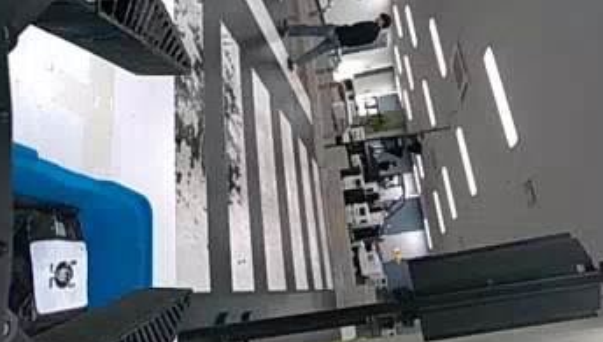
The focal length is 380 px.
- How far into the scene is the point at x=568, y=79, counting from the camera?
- 291.3 centimetres
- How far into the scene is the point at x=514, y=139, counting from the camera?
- 417.3 centimetres
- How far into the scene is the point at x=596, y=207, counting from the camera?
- 277.8 centimetres
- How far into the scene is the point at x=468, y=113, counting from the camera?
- 597.3 centimetres
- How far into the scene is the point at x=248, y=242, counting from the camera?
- 306.0 centimetres
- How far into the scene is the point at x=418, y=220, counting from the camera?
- 1097.2 centimetres
